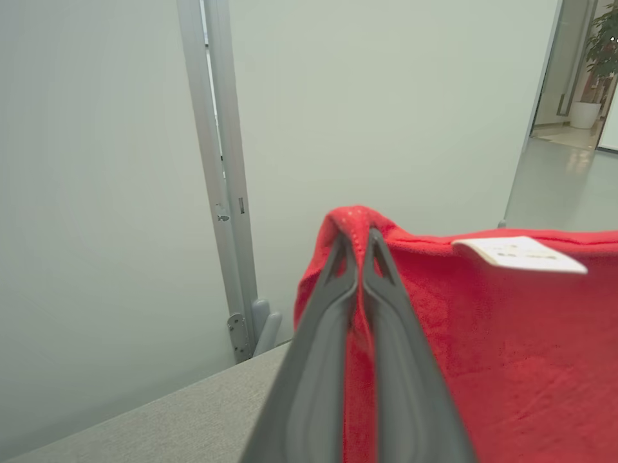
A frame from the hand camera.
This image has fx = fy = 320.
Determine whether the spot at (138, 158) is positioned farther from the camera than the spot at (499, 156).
nope
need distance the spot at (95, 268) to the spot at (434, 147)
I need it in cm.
80.8 centimeters
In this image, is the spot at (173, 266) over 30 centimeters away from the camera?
yep
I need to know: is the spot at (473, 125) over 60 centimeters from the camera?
yep
